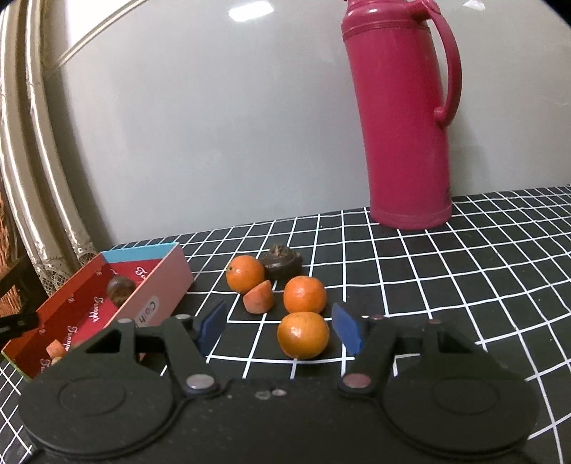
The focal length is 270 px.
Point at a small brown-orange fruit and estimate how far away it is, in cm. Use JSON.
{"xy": [302, 332], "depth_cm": 18.2}
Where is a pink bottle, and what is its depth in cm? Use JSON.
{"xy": [405, 118], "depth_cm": 26.7}
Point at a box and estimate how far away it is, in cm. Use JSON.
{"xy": [80, 308], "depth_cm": 28.9}
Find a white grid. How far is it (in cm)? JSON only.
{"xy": [345, 281], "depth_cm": 27.0}
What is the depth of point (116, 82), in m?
0.41
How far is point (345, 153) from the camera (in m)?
0.42
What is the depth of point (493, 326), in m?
0.16
